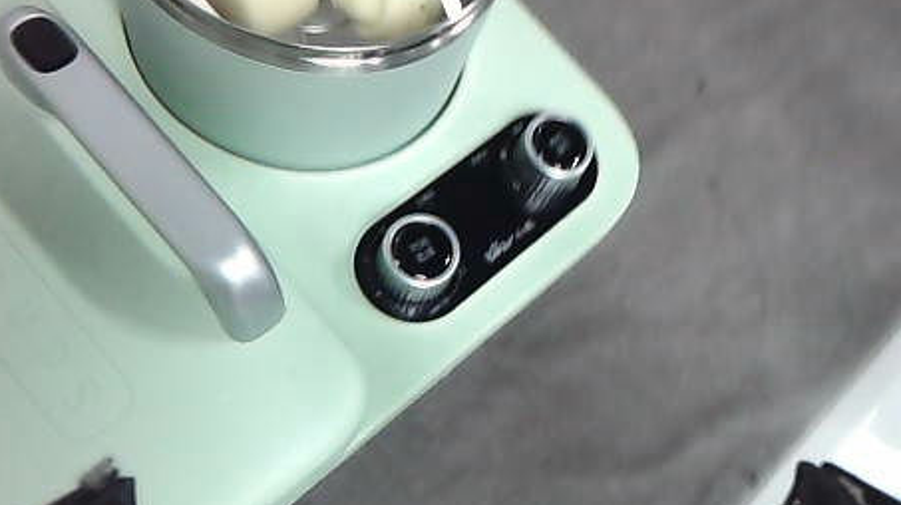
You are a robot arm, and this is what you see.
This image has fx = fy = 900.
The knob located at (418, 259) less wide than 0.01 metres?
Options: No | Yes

No

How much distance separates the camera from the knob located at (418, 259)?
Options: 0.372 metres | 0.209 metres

0.372 metres

